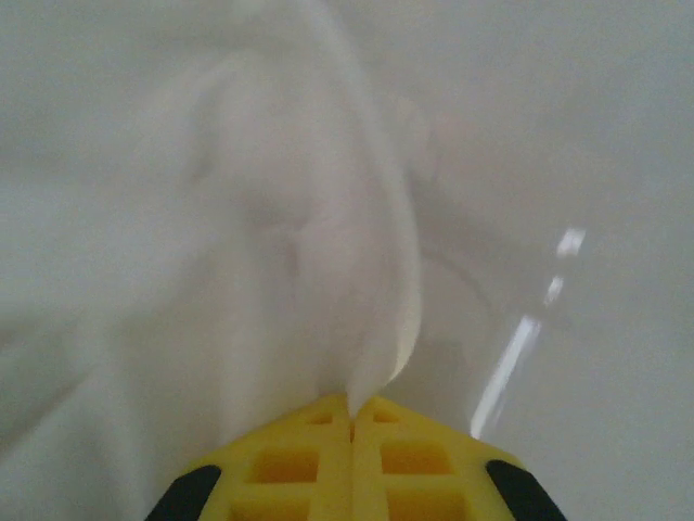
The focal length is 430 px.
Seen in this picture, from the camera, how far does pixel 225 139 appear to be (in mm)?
94

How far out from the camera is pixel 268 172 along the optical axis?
94mm

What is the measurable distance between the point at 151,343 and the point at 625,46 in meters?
0.125

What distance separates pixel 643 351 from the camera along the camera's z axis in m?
0.097

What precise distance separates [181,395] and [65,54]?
80 mm

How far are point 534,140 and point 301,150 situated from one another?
2.06 inches

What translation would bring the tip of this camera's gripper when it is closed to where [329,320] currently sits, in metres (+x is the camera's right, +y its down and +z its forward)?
(-0.006, -0.022, 0.000)

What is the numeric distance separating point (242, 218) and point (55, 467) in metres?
0.065

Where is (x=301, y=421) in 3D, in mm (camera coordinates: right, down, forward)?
(-8, 30, 78)

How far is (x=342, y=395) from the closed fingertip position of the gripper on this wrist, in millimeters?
6

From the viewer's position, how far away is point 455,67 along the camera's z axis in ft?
0.314

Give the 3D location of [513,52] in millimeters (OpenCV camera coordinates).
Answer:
(38, -47, 96)

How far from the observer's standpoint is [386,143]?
0.095m

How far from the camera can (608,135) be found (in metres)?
0.096

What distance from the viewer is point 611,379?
0.318 ft

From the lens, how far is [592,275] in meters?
0.097

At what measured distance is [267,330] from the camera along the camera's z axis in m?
0.091

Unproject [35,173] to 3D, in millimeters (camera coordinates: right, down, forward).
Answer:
(-68, -19, 92)

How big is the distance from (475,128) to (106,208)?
8.4cm

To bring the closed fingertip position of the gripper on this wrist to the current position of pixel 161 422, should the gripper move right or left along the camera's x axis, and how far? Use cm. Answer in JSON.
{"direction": "left", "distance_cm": 4.2}
